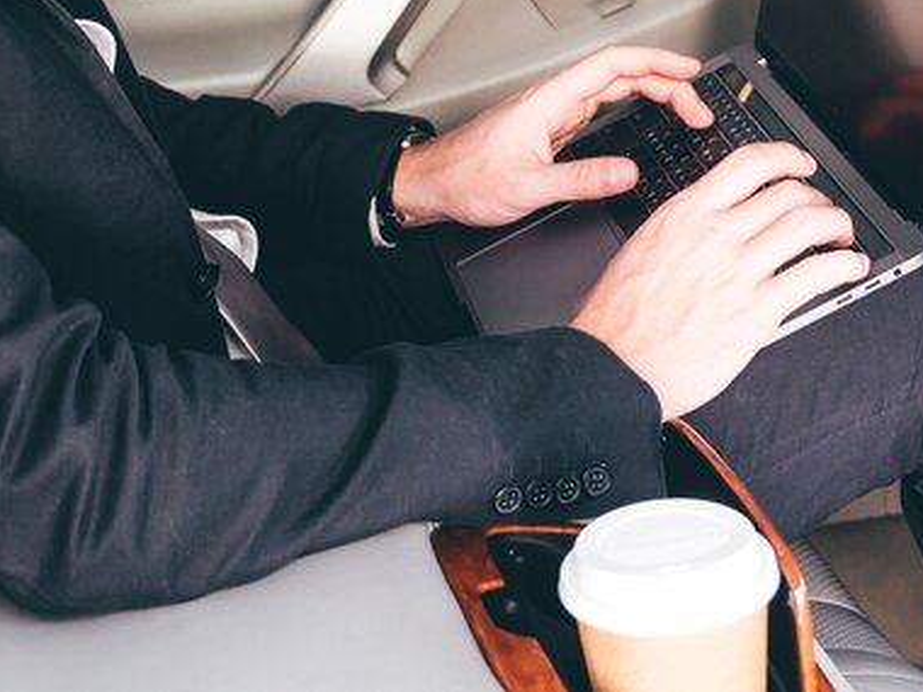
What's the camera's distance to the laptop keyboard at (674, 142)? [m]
Around 1.398 m
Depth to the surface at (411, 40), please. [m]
Around 1.640 m
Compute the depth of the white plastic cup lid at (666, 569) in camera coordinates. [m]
Around 0.976 m
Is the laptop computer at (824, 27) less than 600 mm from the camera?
No
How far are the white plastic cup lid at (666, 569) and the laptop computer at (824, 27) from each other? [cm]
Around 51.1 cm
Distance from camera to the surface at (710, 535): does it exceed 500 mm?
Yes
